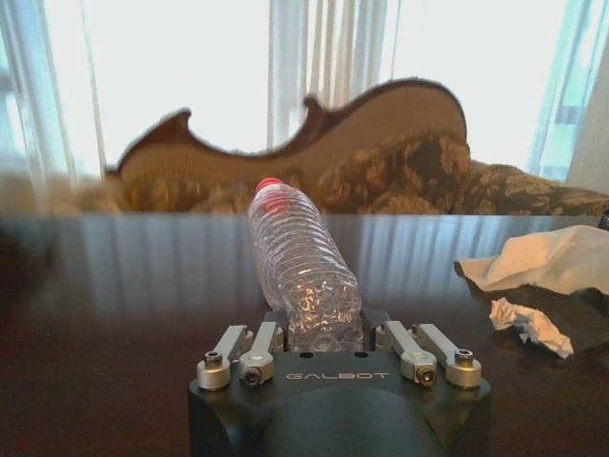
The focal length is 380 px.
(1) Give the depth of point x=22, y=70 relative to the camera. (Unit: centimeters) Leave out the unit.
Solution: 193.1
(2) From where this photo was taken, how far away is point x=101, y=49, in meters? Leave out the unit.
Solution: 1.955
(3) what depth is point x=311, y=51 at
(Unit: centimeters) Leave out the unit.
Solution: 216.1
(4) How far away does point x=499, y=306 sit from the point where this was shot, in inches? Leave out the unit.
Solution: 11.6
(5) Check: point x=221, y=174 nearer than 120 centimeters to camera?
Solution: No
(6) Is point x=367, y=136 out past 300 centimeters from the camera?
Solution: No
